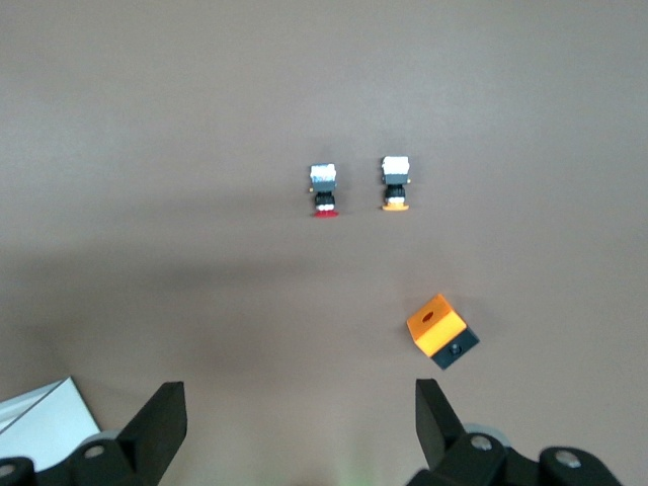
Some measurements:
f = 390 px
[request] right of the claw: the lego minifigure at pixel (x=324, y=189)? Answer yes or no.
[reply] Yes
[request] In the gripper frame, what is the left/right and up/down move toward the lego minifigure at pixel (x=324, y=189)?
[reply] 1.2 cm to the right, 9.1 cm up
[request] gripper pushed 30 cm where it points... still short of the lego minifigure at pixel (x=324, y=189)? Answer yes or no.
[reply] Yes
